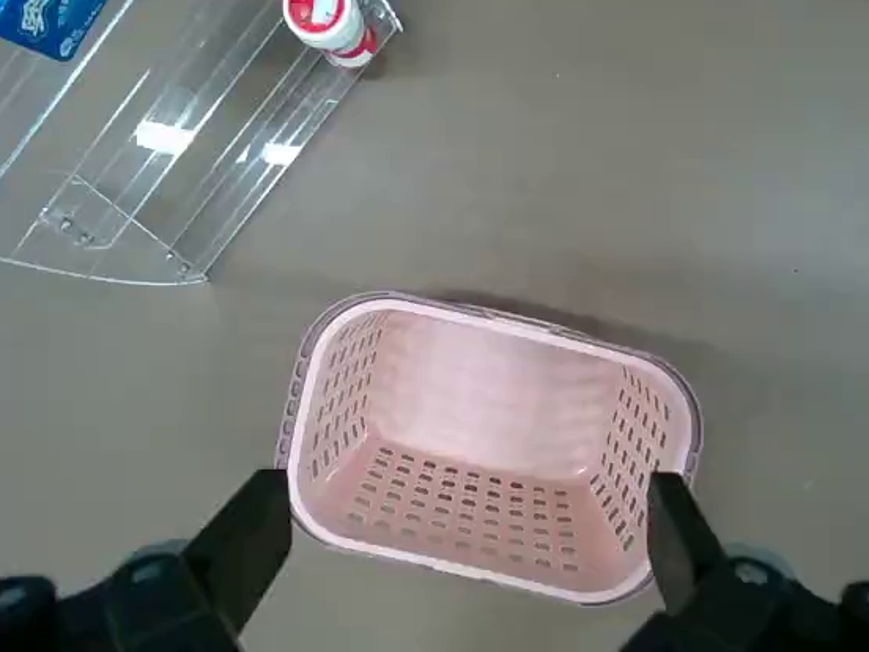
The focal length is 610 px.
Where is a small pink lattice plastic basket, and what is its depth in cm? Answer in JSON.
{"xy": [479, 443], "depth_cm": 61.3}
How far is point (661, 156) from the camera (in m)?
0.60
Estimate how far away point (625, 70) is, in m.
0.59
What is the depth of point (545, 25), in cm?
58.4
